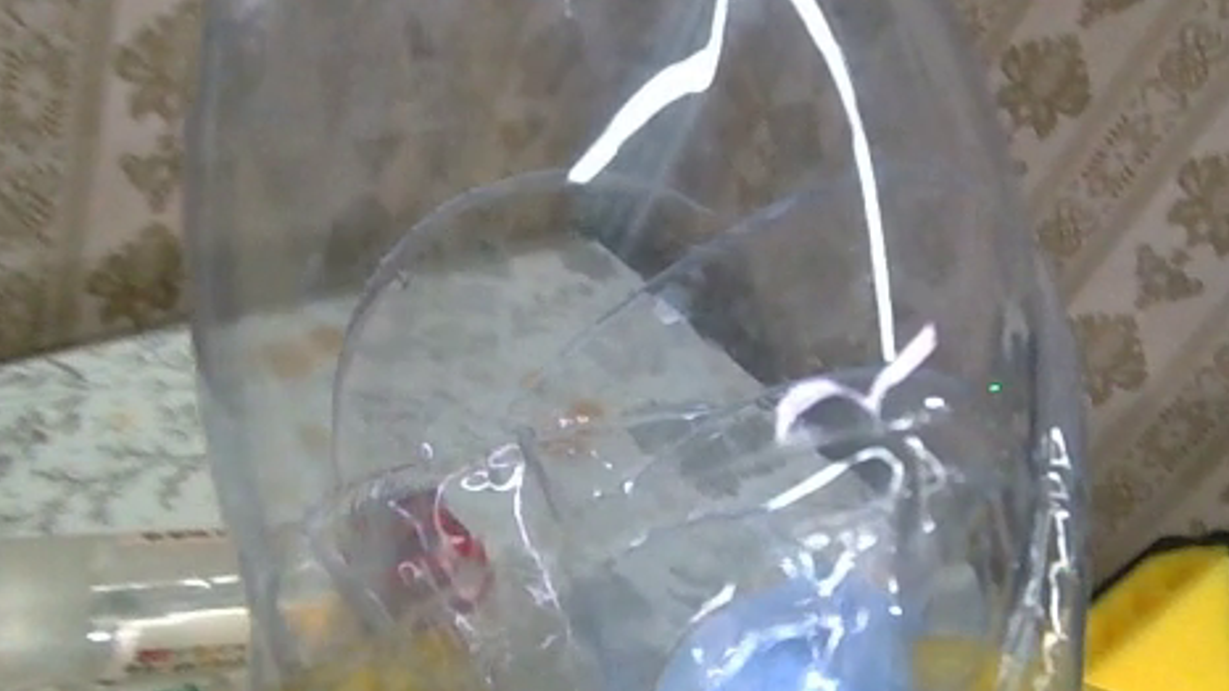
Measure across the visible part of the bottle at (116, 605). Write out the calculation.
Physical size ≈ 5.5 cm
Edge pixels: (113, 536), (120, 679)
Size in pixels = √((120 - 113)² + (679 - 536)²) = 143 px
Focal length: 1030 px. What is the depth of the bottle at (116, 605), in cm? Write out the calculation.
Distance from the camera = focal length × physical size / size in pixels = 1030 × 5.5 / 143 = 39.6 cm
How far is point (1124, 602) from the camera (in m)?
0.249
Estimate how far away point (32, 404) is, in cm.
51.4
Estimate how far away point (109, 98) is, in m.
0.502
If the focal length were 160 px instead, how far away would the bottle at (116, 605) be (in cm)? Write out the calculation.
Distance from the camera = focal length × physical size / size in pixels = 160 × 5.5 / 143 = 6.2 cm
